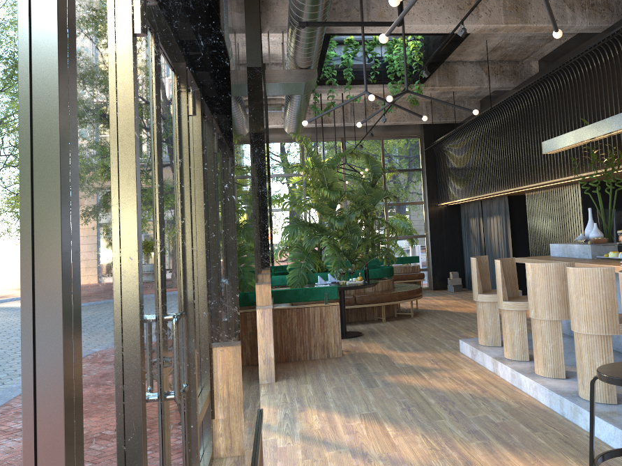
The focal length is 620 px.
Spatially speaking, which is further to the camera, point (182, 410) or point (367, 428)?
point (367, 428)

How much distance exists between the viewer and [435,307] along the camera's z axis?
1152cm

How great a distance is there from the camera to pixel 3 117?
1324 mm

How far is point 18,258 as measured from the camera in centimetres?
139

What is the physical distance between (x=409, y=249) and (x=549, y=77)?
7.33 m

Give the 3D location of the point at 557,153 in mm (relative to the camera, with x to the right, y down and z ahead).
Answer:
(3431, -1099, 8273)

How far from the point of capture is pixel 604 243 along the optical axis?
639 cm

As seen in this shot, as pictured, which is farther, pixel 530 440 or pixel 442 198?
pixel 442 198

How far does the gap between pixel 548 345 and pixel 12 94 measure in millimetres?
4770

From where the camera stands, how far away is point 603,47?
6663 mm

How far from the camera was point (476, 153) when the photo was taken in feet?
38.4

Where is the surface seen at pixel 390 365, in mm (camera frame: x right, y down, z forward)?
(883, 1448, 6855)

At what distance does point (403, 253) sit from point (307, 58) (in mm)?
8533

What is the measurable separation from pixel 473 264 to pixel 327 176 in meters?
4.65

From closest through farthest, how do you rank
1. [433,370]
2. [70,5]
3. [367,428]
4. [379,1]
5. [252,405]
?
[70,5], [252,405], [367,428], [433,370], [379,1]

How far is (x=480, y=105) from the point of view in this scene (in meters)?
14.1

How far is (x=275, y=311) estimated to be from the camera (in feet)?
24.7

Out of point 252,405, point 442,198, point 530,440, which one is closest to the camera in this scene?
point 252,405

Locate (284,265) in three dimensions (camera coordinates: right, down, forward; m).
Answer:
(-0.58, 0.73, 14.35)

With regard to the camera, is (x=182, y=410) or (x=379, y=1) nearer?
(x=182, y=410)

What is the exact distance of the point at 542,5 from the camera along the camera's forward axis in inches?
293

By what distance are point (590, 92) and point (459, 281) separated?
744cm

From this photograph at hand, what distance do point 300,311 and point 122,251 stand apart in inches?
239
